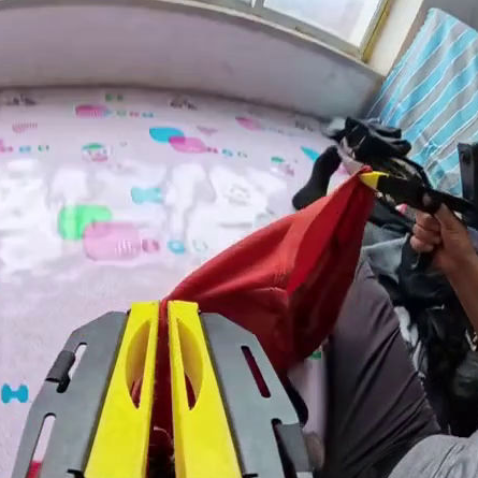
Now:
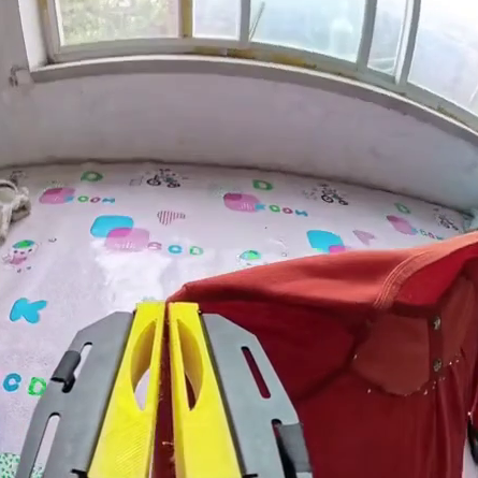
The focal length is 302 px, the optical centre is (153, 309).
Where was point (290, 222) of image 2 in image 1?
[136, 124]
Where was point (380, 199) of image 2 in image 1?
[232, 105]
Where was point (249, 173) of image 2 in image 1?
[102, 89]
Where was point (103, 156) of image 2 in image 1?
out of view
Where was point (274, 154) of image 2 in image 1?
[127, 71]
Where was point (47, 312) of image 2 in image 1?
out of view
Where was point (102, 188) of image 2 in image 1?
out of view
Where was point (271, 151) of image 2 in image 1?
[124, 70]
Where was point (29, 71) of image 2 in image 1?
out of view
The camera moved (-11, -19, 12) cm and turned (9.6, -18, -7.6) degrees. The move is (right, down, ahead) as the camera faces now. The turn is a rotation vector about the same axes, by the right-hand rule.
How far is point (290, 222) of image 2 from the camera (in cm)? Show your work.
In image 1: (136, 124)
Lens distortion: too large to triangulate
Depth by eye ≈ 84.1 cm
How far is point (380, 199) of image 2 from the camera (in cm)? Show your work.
In image 1: (232, 105)
Lens distortion: too large to triangulate
Depth by eye ≈ 98.1 cm
